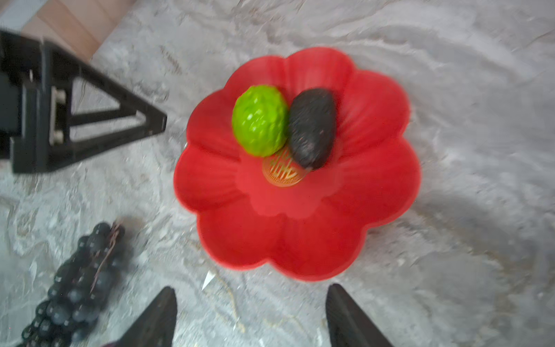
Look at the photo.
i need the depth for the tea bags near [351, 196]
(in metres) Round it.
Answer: No tea bags in view, so I can't say.
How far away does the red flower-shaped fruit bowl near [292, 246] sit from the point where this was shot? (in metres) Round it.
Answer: Around 0.23 m.
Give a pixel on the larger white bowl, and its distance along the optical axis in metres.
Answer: I don't see any larger white bowl in this image.
